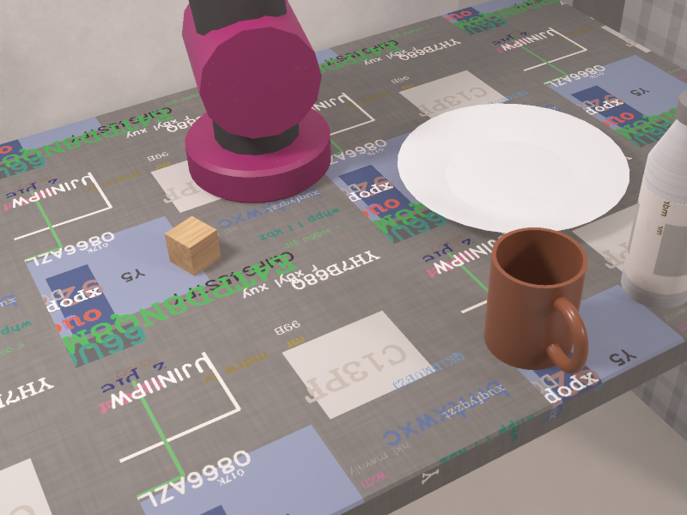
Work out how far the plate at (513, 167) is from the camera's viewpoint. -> 0.85 meters.
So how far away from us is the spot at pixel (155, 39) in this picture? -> 1.13 meters.
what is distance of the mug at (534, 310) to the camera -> 0.63 meters.
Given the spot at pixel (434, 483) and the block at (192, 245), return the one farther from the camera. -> The block at (192, 245).
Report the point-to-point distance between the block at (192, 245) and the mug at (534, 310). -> 0.28 meters.
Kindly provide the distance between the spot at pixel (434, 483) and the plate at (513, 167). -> 0.34 meters.
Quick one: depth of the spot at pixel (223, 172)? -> 0.81 meters.
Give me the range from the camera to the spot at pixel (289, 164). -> 0.81 meters.
